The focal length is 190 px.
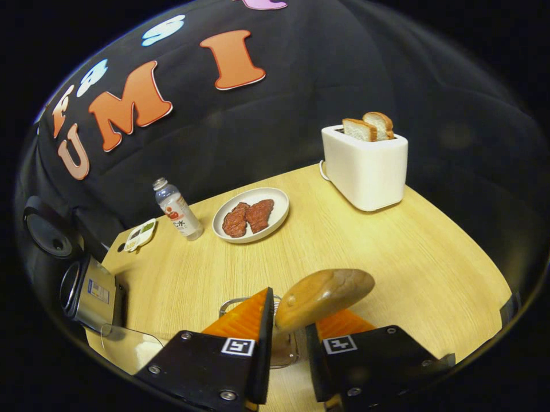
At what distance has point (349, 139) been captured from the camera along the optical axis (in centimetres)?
28.8

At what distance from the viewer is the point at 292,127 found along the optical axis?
0.55m

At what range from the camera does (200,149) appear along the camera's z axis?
21.86 inches

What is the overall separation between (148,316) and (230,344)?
366 millimetres

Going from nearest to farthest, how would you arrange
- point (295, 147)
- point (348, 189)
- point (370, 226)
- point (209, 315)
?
point (209, 315)
point (370, 226)
point (348, 189)
point (295, 147)

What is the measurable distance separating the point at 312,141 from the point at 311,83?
0.758 ft

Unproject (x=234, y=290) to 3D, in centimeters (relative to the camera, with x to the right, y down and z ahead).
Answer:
(-7.2, 16.4, 28.2)

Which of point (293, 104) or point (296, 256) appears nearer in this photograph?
point (296, 256)

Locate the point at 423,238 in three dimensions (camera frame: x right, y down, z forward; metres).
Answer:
(0.257, 0.063, 0.240)

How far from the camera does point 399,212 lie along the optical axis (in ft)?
1.03

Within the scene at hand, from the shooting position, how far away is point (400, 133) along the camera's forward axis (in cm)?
53.8

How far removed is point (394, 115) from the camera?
20.30 inches

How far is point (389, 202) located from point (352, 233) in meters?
0.11

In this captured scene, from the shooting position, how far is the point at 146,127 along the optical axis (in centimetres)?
46.3

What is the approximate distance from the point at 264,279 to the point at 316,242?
0.12 metres

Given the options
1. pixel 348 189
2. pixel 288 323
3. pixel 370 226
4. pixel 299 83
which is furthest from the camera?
pixel 299 83

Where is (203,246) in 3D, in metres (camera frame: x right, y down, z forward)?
(-0.172, 0.110, 0.409)

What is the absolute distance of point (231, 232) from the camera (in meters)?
0.40

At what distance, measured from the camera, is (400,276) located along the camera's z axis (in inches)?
8.12

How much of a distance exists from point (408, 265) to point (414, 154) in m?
0.57

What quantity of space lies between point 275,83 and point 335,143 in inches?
12.94

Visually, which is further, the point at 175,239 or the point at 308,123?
the point at 308,123
